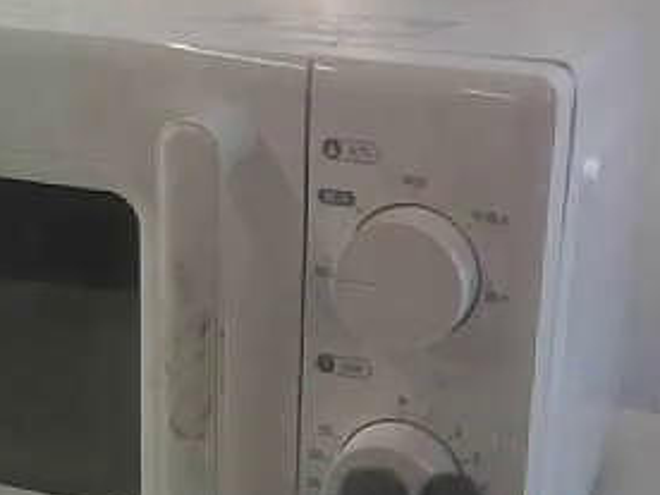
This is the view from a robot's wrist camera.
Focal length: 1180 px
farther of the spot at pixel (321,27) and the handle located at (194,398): The spot at pixel (321,27)
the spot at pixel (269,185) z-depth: 39.2 cm
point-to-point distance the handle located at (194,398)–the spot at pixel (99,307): 7.9 cm
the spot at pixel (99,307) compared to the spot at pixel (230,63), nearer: The spot at pixel (230,63)
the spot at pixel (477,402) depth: 38.8 cm
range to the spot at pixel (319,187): 38.6 cm
